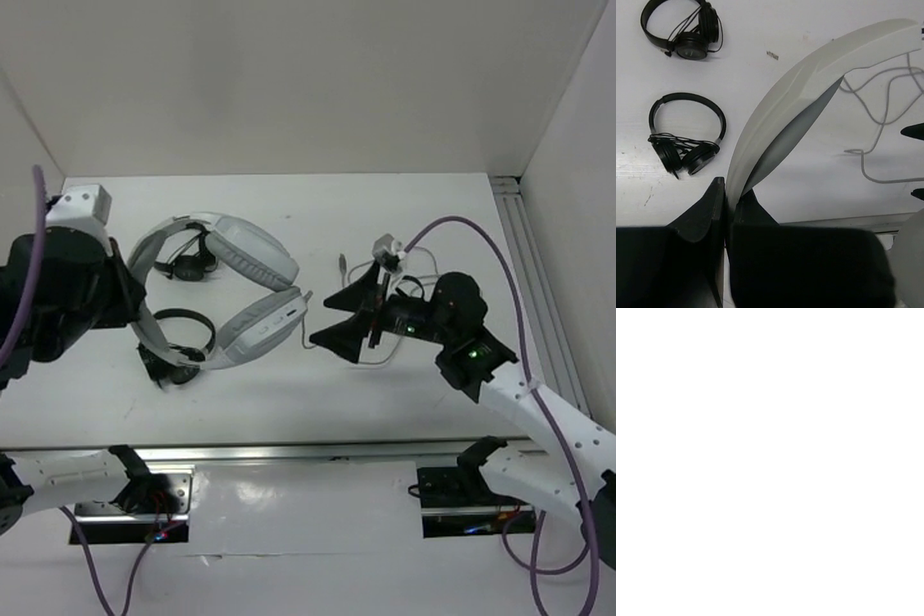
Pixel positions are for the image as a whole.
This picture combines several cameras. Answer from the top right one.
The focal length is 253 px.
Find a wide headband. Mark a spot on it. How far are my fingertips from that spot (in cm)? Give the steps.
Where the fingertips would meet: at (733, 184), depth ~ 14.9 cm
Wide headband: at (808, 83), depth ~ 9.2 cm
Forward = object depth - fingertip depth = 9.2 - 14.9 = -5.7 cm
Right of the fingertips ~ 3.0 cm
Down from the fingertips ~ -4.3 cm
Total distance = sqrt(forward**2 + right**2 + down**2) = sqrt((-5.7)**2 + 3.0**2 + (-4.3)**2) = 7.7 cm
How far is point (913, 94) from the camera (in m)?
0.647
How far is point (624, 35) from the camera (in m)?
0.537
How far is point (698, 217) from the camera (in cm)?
9.0
